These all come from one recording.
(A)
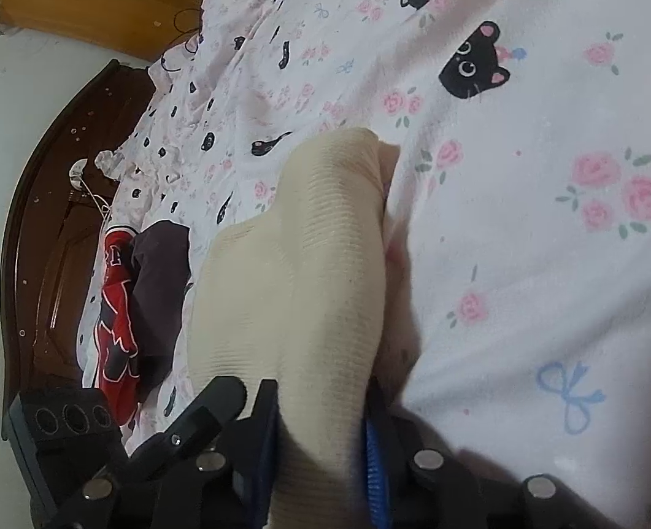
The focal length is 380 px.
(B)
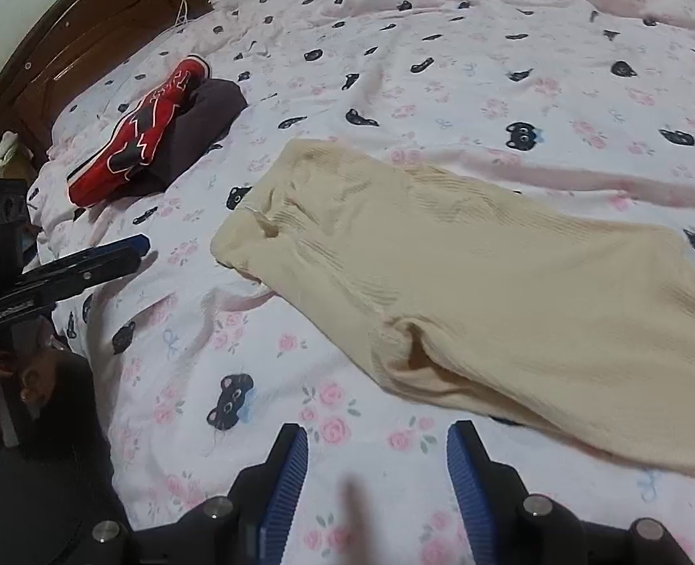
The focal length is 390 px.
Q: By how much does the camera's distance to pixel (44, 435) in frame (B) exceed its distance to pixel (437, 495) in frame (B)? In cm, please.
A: 9.7 centimeters.
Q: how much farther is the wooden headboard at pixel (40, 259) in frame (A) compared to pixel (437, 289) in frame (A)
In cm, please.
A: Approximately 109.1 centimeters.
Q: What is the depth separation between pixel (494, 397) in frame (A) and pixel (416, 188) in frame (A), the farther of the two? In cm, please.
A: Around 4.1 centimeters deeper.
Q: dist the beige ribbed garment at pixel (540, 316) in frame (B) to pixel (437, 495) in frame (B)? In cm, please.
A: The distance is about 9.8 centimeters.
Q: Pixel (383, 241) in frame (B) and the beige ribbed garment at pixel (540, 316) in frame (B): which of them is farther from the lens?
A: pixel (383, 241) in frame (B)
